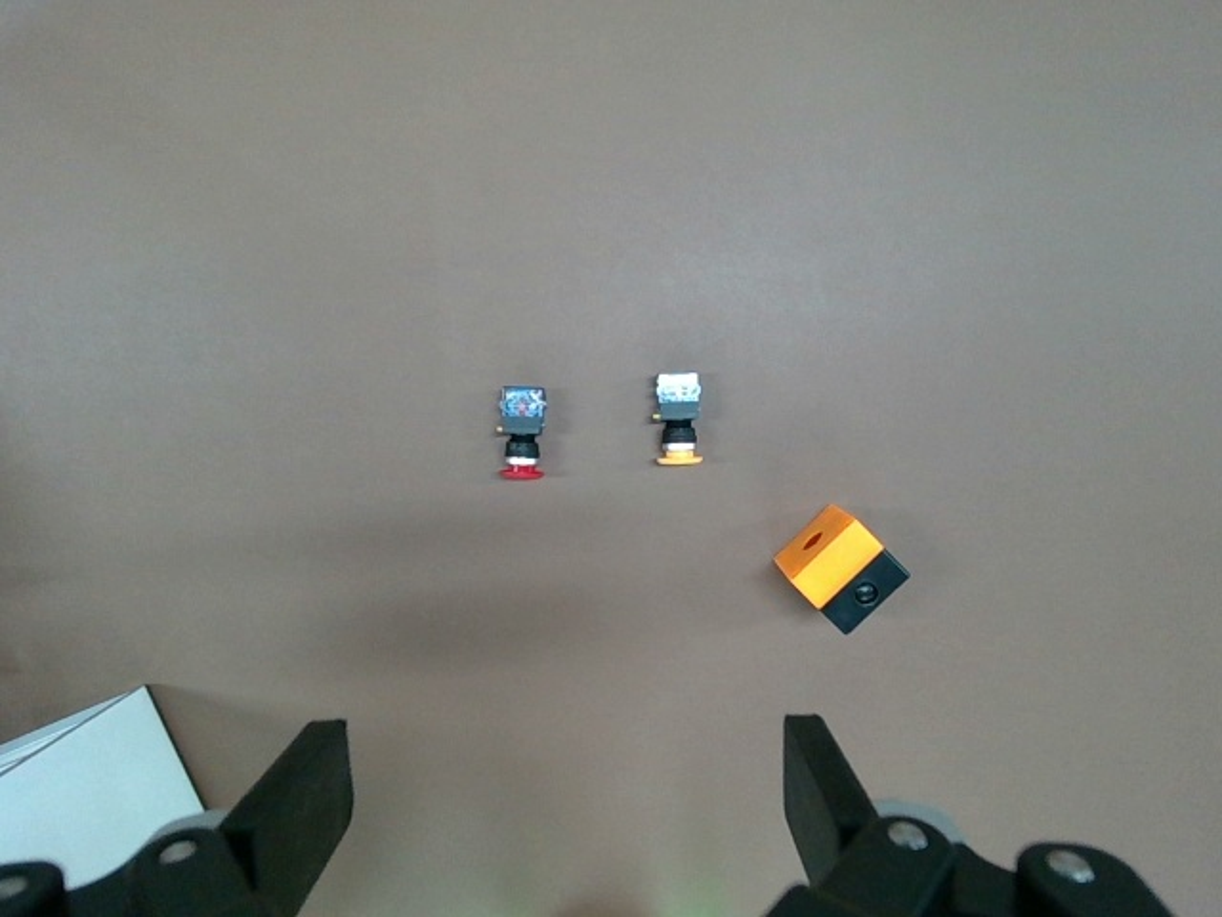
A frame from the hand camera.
* **breadth of the small orange-and-black block:** 8.7 cm
* **camera depth of the small orange-and-black block:** 58.1 cm
